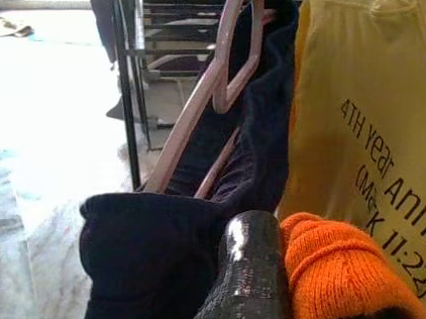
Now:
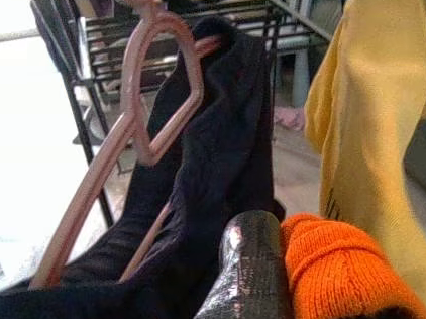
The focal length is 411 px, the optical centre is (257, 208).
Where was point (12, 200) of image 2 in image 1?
[41, 160]
